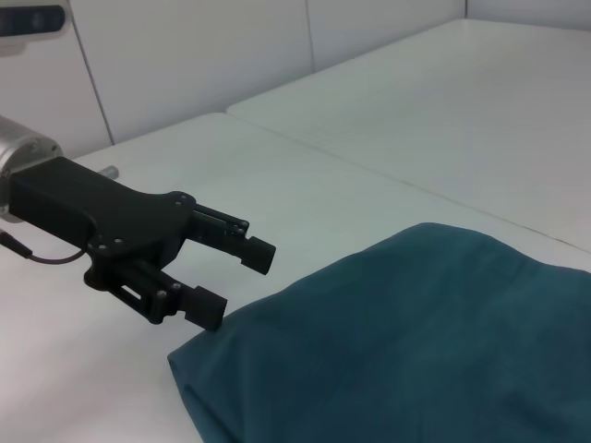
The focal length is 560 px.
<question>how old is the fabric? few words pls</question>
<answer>can't tell from a photo</answer>
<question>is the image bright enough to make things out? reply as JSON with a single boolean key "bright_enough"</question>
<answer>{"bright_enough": true}</answer>
<question>Along the viewing direction, how far away is pixel x=320, y=65?</question>
<answer>1.054 m</answer>
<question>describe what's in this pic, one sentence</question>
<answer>A black two-fingered robot gripper is over a white surface next to a dark teal piece of cloth, with pale panels behind.</answer>
<question>How far does the camera sit from the point near x=416, y=342?</question>
<answer>0.411 m</answer>
<question>What's the camera's distance to pixel x=230, y=194?</question>
<answer>0.662 m</answer>
